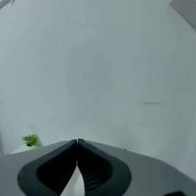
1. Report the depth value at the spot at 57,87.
43.4 cm
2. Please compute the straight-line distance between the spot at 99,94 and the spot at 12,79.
58.7 cm
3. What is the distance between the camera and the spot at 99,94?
42.3 cm
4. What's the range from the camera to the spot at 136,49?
38.6 cm
